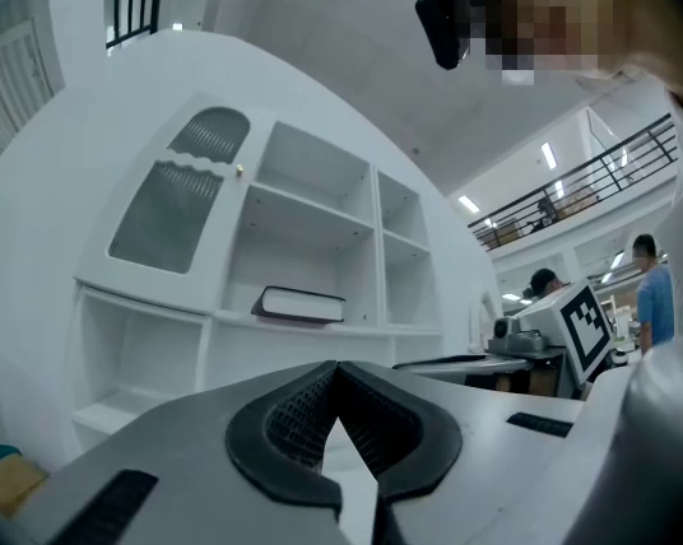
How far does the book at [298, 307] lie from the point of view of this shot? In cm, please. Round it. 34 centimeters.
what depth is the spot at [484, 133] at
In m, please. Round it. 2.93 meters.
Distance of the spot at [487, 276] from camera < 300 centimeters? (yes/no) Yes.
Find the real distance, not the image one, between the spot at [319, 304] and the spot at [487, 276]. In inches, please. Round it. 81 inches.
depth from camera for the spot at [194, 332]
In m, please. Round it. 0.46 meters.
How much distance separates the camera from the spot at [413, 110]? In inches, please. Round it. 123 inches.
